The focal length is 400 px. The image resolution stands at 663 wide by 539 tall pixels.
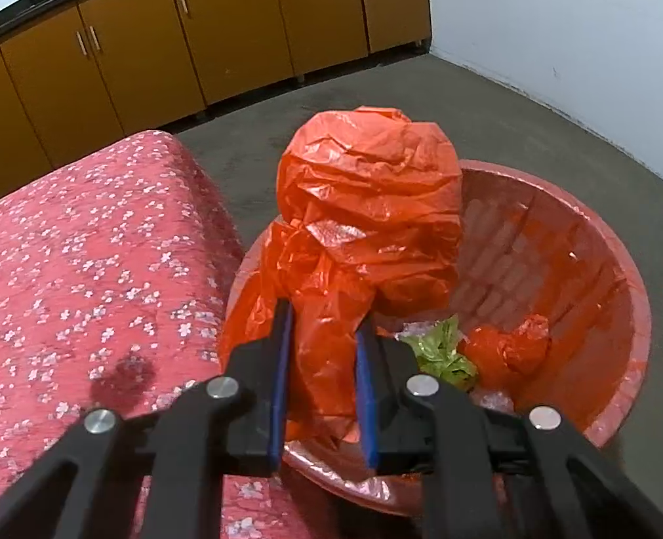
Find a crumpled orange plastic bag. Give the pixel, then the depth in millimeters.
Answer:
[364,211], 110 millimeters

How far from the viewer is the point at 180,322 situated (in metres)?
0.249

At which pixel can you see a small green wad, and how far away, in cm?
(442, 355), 35.2 cm

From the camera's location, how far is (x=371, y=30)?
1.584m

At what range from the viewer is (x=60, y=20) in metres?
1.036

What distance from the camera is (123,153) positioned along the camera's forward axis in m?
0.437

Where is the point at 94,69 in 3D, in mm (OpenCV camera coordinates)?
(-933, -748, 1230)

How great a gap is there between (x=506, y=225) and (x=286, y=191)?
26.7cm

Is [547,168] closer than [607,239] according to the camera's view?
No

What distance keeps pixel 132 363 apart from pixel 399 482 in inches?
6.84

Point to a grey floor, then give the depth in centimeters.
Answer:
[614,169], 100.3 centimeters

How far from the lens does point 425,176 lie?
0.381ft

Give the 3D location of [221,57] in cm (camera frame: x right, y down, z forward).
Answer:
(-45.1, -85.1, 142.8)

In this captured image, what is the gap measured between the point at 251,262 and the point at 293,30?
1549 mm

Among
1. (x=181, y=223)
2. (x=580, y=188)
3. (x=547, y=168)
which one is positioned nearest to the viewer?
(x=181, y=223)

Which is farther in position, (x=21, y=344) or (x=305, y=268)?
(x=21, y=344)

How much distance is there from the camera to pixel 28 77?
1109mm

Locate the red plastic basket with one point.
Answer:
[633,303]

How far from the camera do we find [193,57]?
1378mm

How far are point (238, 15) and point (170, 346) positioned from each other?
5.048 feet

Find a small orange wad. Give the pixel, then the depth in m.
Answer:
(511,345), 0.314 m

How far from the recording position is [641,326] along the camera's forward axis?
189 millimetres
